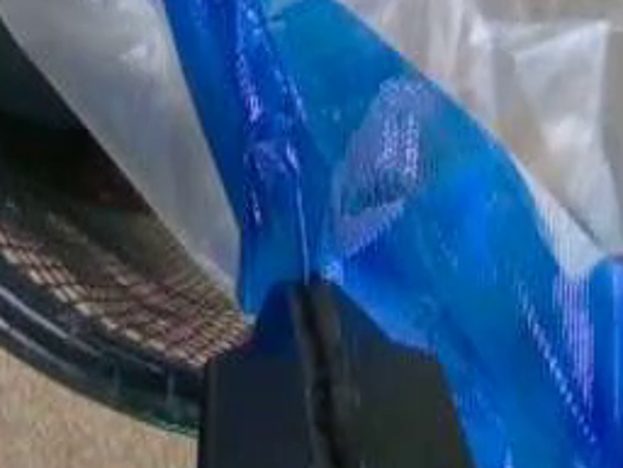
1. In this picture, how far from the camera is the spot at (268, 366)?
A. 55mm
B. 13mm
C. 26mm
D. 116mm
D.
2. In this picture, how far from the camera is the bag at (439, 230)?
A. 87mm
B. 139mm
B.
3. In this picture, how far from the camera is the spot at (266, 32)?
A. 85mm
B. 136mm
B.
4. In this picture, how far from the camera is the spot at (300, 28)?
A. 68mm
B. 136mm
B.
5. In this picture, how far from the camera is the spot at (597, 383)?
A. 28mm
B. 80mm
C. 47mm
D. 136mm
D.
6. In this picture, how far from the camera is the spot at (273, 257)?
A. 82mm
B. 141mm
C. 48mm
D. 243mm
B.
